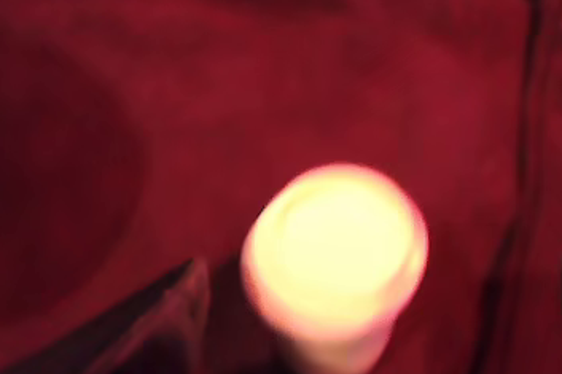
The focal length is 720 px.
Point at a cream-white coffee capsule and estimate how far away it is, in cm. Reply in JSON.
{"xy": [333, 269], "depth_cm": 14.1}
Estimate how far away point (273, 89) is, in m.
0.214
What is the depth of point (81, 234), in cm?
17.2
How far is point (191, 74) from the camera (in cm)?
20.9
